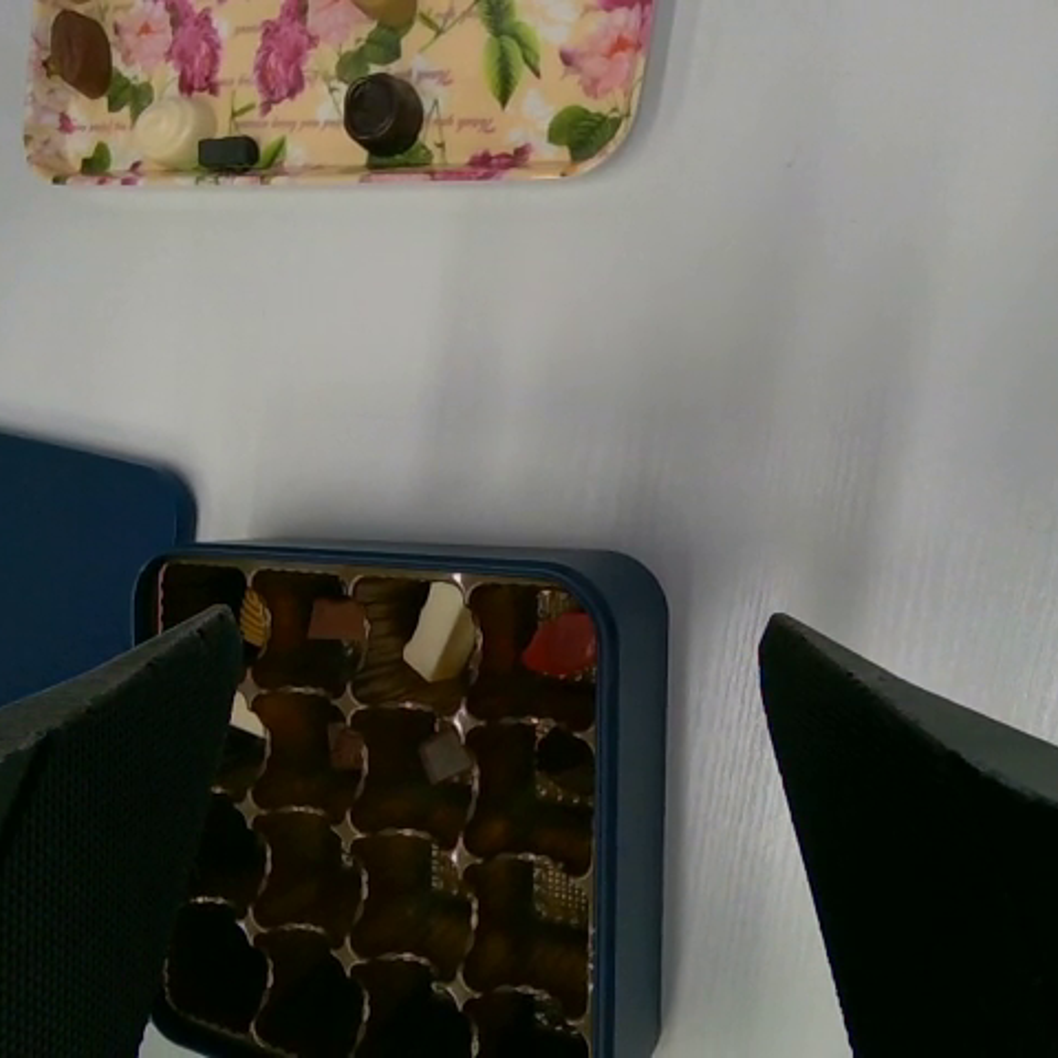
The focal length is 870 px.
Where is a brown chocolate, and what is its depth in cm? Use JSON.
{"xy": [80, 49], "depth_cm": 37.2}
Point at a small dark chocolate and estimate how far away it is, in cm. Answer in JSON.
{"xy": [384, 115], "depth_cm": 30.5}
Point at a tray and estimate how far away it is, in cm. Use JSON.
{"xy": [525, 87], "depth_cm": 29.6}
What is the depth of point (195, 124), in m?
0.353
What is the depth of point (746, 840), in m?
0.278
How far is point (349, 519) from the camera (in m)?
0.340
